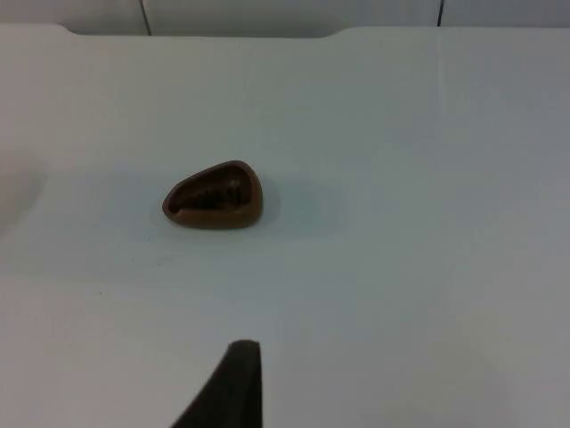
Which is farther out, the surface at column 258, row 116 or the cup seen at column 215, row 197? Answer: That's the surface at column 258, row 116.
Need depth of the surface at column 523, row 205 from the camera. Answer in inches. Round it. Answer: About 20 inches from the camera.
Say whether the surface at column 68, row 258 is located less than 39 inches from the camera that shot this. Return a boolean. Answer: true
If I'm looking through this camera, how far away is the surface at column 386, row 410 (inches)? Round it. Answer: Depth: 15 inches.
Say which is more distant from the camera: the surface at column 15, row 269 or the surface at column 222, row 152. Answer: It would be the surface at column 222, row 152.
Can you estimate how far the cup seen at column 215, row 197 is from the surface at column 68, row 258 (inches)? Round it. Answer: Approximately 6 inches.
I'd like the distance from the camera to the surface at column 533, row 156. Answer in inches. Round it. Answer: It's about 21 inches away.
